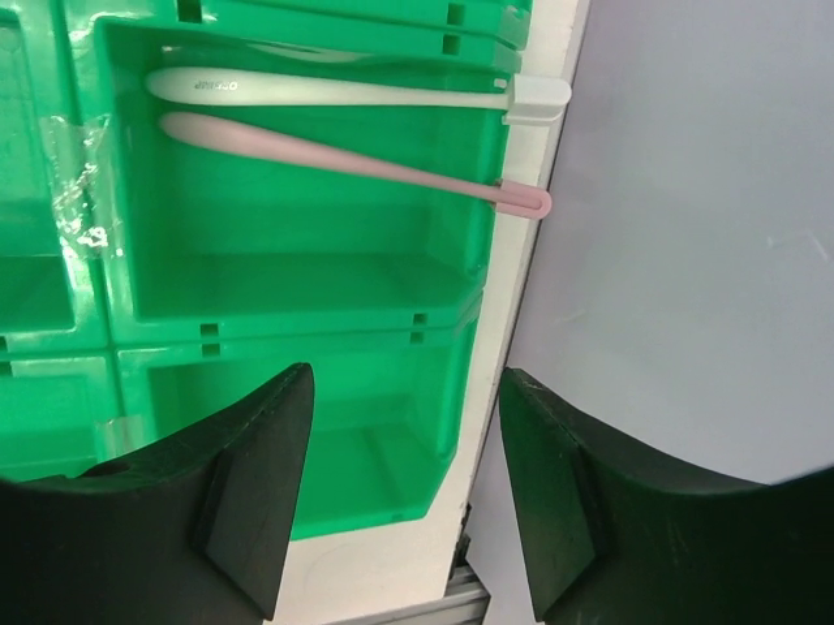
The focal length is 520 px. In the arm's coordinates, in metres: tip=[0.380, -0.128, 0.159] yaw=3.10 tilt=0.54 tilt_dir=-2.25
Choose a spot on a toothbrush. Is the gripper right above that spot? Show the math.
Toothbrush: pixel (203, 130)
Where the gripper would land: (315, 233)
Error right in the picture ≈ -0.048 m
Error up in the picture ≈ 0.055 m
Picture right, in the arm's axes = (cos(yaw), sin(yaw)) = (cos(3.10), sin(3.10)) = (-0.999, 0.042)
Picture up, in the arm's axes = (-sin(yaw), cos(yaw)) = (-0.042, -0.999)
Move = error right × picture right + error up × picture up = -0.048 × (-0.999, 0.042) + 0.055 × (-0.042, -0.999) = (0.046, -0.057) m
Goal = tip + move = (0.380, -0.128) + (0.046, -0.057) = (0.426, -0.185) m
Distance to move = √(0.046² + (-0.057)²) = 0.073 m
Lined up (within 0.02 m)? 0.073 ≥ 0.02, so no
